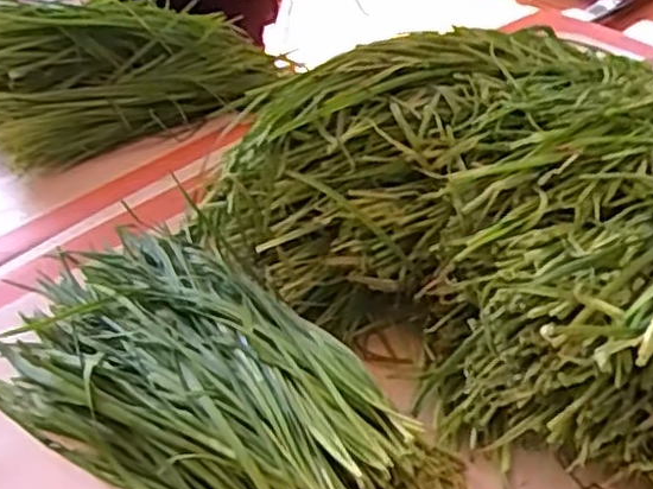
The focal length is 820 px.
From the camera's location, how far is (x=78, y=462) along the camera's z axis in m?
0.490

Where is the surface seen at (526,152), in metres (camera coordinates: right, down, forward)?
(0.126, -0.058, 0.517)

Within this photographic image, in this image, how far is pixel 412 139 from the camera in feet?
1.805

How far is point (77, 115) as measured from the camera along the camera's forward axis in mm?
726

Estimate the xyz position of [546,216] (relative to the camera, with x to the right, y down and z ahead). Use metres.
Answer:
(0.131, -0.017, 0.491)

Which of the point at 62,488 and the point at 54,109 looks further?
the point at 54,109

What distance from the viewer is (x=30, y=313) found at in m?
0.587

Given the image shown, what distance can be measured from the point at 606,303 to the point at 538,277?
39 mm

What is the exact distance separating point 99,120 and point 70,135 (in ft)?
0.096

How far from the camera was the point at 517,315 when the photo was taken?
44.1 centimetres

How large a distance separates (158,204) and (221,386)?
0.803 ft

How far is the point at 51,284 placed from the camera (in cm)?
60.5

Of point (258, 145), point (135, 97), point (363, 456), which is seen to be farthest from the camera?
point (135, 97)

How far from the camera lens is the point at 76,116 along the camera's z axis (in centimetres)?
72.6

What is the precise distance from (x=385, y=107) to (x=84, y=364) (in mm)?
262

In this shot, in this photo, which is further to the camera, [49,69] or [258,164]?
[49,69]

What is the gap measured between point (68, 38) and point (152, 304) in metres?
0.331

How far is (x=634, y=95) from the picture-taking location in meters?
0.558

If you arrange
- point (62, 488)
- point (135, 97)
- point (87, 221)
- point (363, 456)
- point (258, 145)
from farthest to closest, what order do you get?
1. point (135, 97)
2. point (87, 221)
3. point (258, 145)
4. point (62, 488)
5. point (363, 456)

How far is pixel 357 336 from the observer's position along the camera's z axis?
54.1cm

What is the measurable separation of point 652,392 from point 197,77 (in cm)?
50.8

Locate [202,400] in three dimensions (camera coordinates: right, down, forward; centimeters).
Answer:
(-7.0, 8.8, 46.0)

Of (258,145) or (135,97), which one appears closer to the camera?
(258,145)
